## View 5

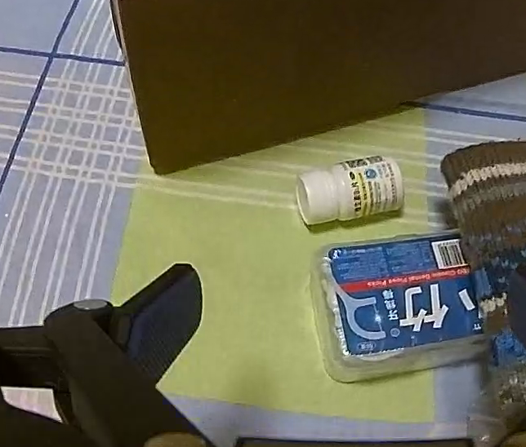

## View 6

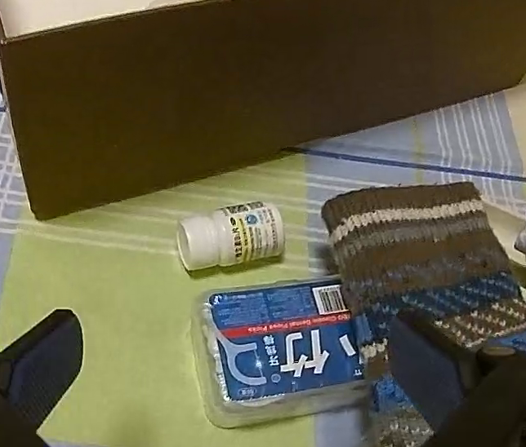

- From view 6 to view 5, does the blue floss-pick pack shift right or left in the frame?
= right
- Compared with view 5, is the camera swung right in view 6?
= yes
